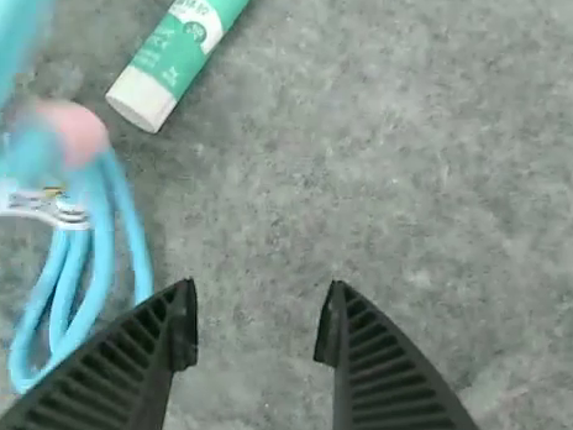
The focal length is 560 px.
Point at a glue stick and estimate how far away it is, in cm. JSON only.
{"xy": [196, 21], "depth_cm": 17.9}
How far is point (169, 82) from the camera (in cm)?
17.5
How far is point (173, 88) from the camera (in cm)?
17.6
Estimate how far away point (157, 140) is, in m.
0.189
